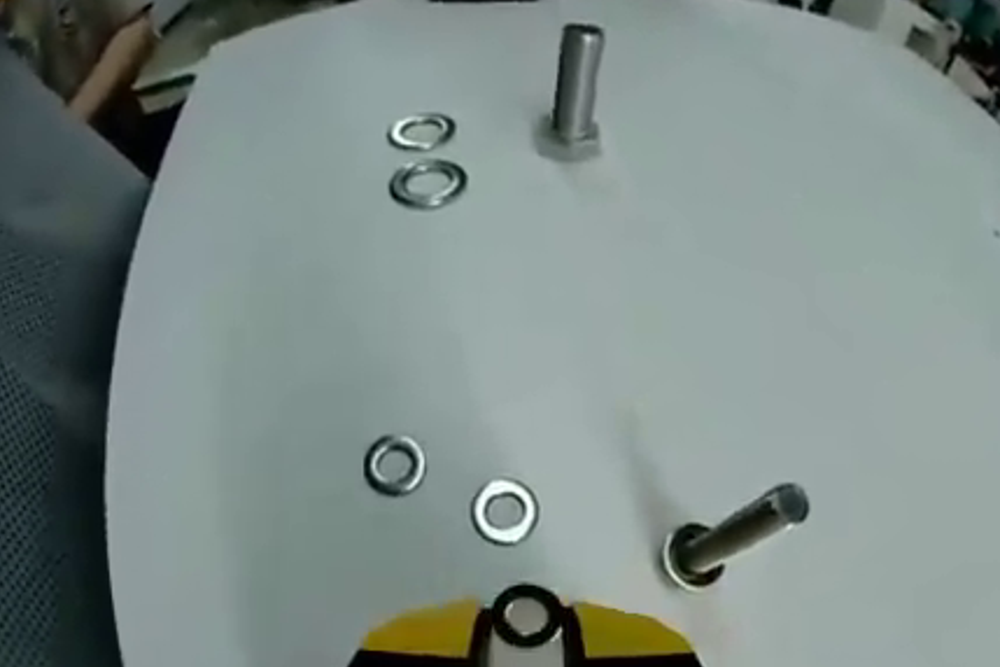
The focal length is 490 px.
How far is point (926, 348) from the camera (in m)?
0.180
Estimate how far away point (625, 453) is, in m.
0.153
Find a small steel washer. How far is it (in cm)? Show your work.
Location: (395, 446)
Edge pixels: (364, 465), (425, 465)
Size in pixels = 425 − 364 = 61 px
Real size ≈ 1.9 cm
Depth = focal length × real size / size in pixels = 490 × 1.9 / 61 = 15.3 cm
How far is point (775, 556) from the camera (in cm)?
13.6
